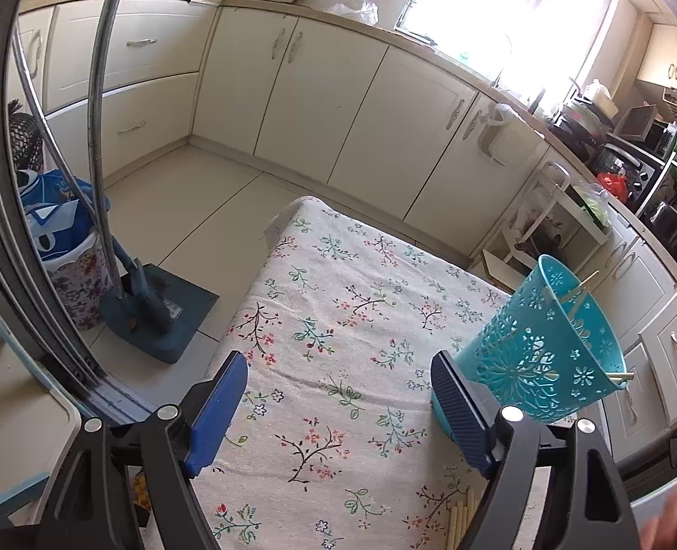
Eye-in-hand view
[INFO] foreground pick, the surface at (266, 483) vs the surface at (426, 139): The surface at (266, 483).
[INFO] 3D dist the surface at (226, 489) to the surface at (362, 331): 0.189 m.
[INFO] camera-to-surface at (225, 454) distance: 0.151 m.
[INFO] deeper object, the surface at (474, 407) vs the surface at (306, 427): The surface at (306, 427).
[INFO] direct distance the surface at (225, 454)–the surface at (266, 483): 0.033 m.
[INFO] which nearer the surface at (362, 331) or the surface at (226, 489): The surface at (226, 489).
